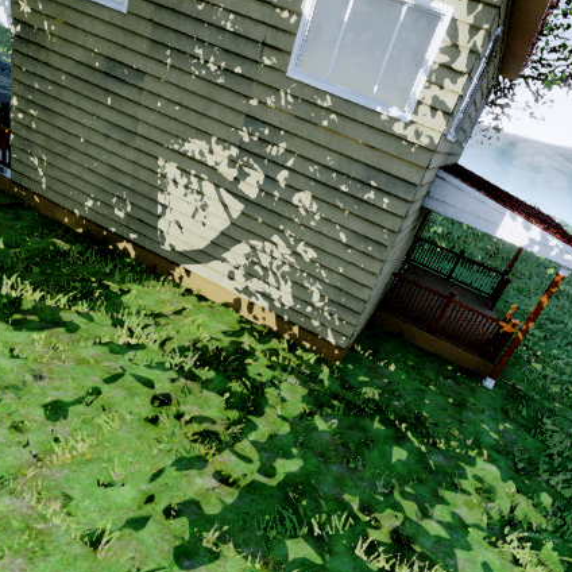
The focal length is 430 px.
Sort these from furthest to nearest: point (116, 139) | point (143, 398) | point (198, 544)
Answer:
point (116, 139) > point (143, 398) > point (198, 544)

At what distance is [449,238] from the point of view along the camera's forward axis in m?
20.5

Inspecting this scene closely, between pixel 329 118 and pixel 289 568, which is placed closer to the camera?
pixel 289 568

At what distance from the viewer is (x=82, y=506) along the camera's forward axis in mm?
4086

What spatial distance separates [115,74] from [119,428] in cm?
620

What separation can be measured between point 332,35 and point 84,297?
5.55 meters

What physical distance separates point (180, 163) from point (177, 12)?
7.30 ft

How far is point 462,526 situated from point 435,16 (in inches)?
263

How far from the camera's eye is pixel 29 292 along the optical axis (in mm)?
6882

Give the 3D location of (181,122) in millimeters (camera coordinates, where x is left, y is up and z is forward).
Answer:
(1763, 2750, 7853)

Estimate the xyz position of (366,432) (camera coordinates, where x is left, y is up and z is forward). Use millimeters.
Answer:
(-1234, -2251, 6328)

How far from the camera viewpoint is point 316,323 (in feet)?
25.5

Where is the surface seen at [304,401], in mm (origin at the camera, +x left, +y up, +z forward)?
(-295, -1822, 6571)

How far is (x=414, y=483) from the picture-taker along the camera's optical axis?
564cm

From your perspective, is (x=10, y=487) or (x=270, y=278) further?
(x=270, y=278)

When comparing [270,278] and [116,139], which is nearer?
[270,278]

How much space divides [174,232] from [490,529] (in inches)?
282

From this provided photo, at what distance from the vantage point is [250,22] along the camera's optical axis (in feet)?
22.8

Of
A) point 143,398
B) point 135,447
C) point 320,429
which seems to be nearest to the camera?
point 135,447

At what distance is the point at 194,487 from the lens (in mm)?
4620

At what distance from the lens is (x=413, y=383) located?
805 centimetres

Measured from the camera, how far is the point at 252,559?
405cm

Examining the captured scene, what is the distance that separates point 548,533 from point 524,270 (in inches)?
682
